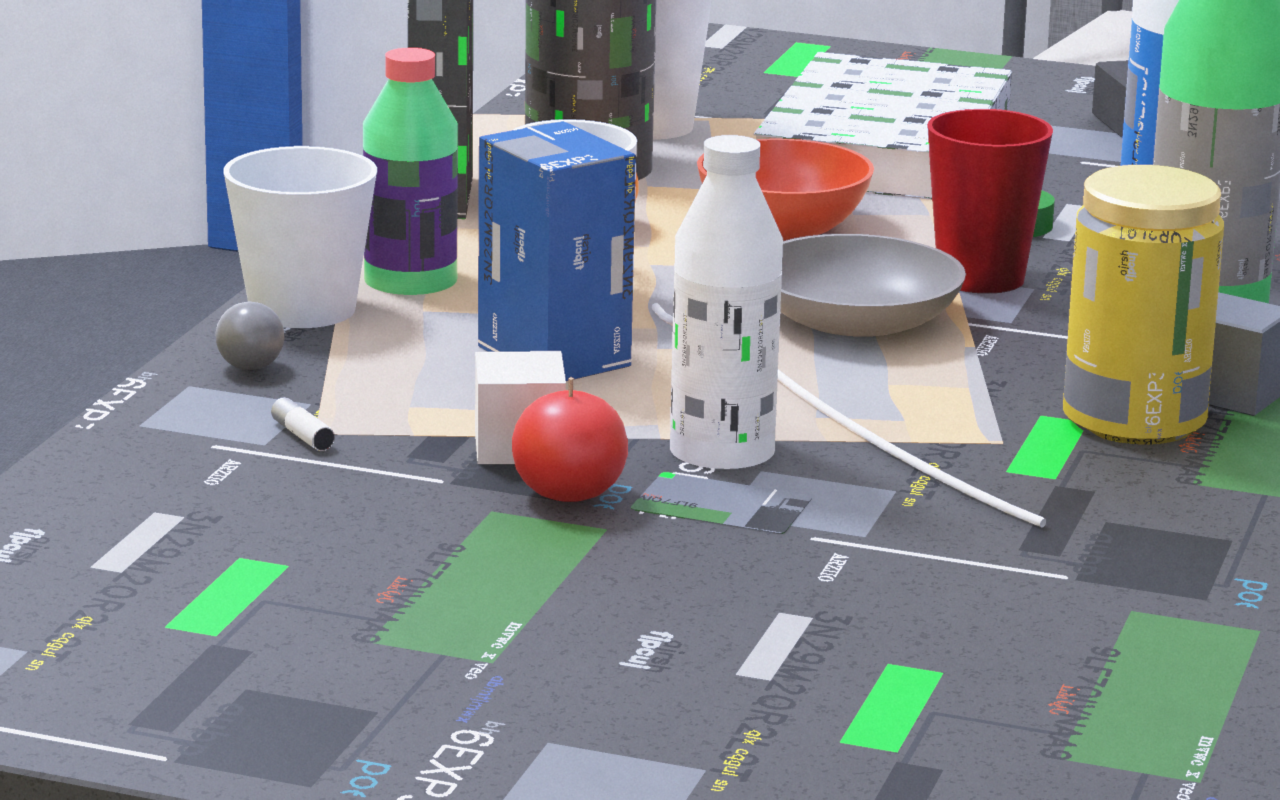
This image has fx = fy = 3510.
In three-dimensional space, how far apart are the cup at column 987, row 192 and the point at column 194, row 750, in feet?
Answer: Roughly 2.5 ft in a straight line.
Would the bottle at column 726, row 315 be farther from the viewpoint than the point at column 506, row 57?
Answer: Nope
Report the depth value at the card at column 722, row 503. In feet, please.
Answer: Roughly 6.2 ft.
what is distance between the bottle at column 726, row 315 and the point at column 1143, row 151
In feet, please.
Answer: 1.4 ft
